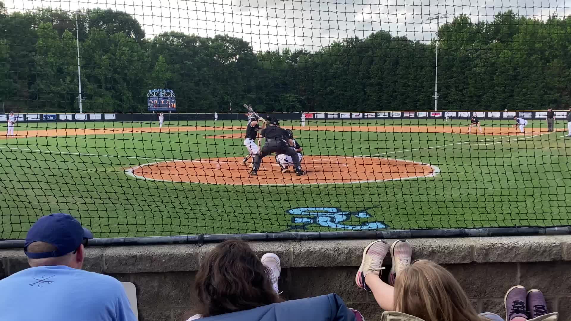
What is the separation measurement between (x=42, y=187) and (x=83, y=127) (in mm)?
19283

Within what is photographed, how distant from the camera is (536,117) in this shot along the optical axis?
27469mm

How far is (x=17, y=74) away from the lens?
504cm

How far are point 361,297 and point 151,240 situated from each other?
1.74 meters

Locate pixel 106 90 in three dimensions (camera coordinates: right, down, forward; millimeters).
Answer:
(-4070, -1600, 9789)

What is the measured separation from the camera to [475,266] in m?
3.38

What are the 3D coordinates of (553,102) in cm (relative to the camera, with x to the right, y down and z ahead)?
(610, -132, 977)

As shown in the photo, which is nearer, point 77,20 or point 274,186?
point 77,20

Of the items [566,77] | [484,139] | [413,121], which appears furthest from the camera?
[413,121]

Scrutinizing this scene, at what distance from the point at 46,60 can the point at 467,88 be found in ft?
24.8

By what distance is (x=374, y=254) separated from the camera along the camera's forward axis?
3195 mm

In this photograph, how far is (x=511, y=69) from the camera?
8.20m

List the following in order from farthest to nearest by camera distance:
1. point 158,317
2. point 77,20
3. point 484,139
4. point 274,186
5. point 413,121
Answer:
point 413,121 > point 484,139 > point 274,186 > point 77,20 > point 158,317

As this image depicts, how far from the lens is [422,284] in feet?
7.11

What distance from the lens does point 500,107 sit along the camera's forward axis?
10.2 metres

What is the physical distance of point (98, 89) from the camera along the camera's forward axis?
33.4 feet

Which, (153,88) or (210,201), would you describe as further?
(153,88)

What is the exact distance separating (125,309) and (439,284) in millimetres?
1563

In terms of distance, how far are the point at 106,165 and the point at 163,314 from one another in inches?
346

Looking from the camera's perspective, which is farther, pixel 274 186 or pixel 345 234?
pixel 274 186

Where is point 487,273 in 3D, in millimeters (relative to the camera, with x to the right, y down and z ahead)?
(1594, 889, 3389)

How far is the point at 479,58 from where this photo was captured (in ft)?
20.8

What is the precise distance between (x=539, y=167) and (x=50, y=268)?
11.4 m
